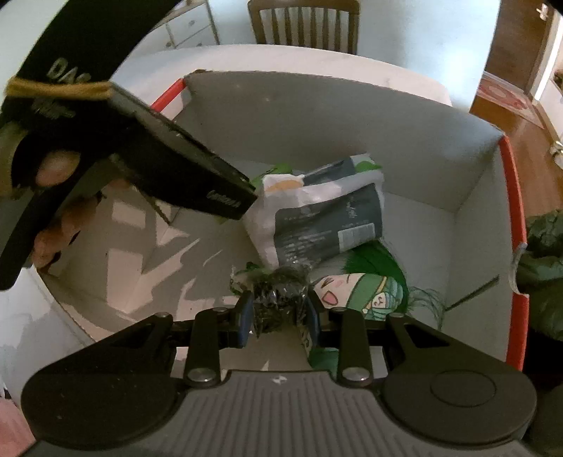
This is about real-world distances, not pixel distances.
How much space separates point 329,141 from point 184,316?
0.192 meters

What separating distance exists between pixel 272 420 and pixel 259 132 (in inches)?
9.24

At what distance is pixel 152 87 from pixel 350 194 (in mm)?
476

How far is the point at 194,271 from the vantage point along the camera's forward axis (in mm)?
220

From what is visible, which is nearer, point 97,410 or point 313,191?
point 97,410

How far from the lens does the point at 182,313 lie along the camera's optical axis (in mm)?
204

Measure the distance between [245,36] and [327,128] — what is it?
1220mm

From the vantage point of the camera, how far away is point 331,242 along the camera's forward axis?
17.4 centimetres

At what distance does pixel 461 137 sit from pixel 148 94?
50.8 centimetres

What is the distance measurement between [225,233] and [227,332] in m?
0.156

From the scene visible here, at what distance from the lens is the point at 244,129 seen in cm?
23.8

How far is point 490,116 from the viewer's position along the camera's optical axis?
4.361 ft

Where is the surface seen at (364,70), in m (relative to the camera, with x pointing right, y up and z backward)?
(0.137, 0.274, -0.354)

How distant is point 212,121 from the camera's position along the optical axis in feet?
0.782

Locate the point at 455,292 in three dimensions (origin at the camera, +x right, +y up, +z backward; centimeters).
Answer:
(13.6, -4.3, -17.0)

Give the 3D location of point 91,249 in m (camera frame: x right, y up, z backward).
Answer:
(-0.145, -0.010, -0.165)

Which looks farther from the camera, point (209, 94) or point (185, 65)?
point (185, 65)

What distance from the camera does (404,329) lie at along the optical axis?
7.4 cm

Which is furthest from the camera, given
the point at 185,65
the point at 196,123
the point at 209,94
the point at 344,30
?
the point at 344,30

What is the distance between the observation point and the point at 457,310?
15.6 cm

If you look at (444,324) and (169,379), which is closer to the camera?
(169,379)

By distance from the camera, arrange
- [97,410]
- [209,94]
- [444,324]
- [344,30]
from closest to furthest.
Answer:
1. [97,410]
2. [444,324]
3. [209,94]
4. [344,30]

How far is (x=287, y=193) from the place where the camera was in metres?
0.163
